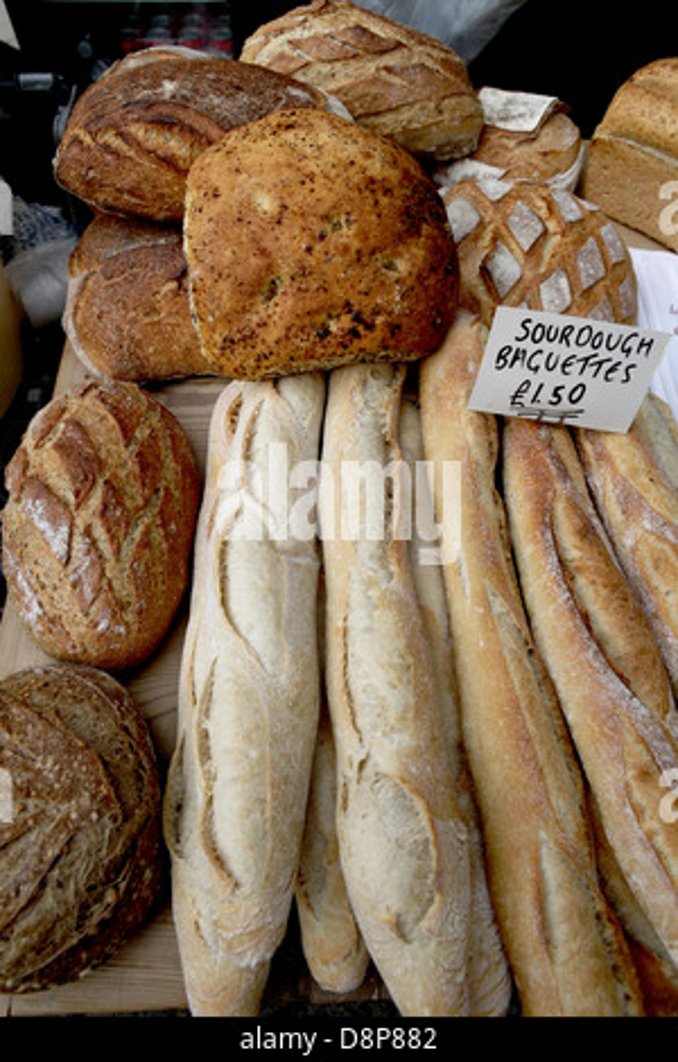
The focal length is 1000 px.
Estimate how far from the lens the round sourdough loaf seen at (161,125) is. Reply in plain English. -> The depth of the round sourdough loaf seen at (161,125) is 0.877 m.
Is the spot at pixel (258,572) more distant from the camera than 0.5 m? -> yes
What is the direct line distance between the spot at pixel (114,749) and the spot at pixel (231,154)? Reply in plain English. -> Taking depth into account, the spot at pixel (114,749) and the spot at pixel (231,154) are 0.470 m apart.
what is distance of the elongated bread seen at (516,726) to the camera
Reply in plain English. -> The elongated bread seen at (516,726) is at a depth of 0.723 m.
